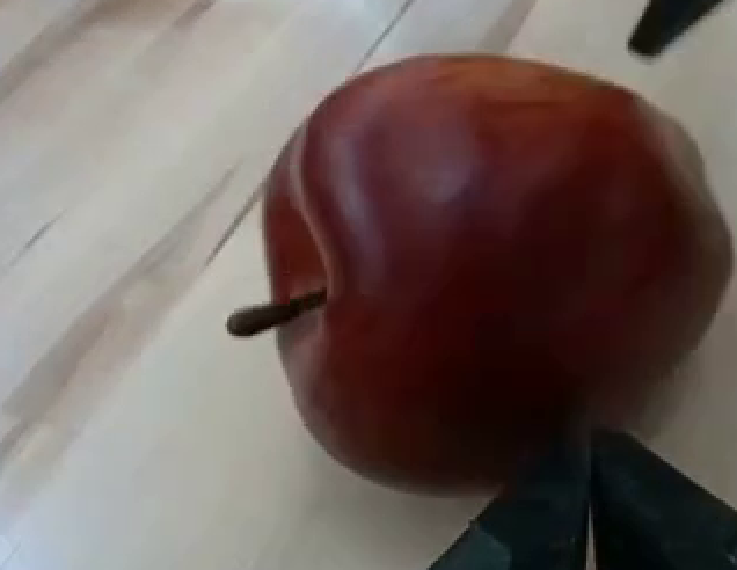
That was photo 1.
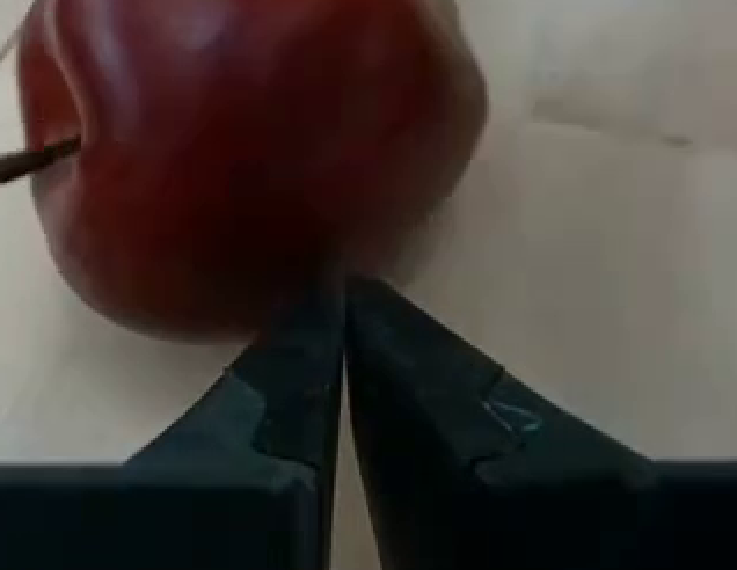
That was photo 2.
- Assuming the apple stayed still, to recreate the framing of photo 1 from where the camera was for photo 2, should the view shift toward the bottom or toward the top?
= toward the top
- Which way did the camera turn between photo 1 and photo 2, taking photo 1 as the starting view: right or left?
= right
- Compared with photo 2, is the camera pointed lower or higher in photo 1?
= higher
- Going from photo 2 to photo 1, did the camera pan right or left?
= left
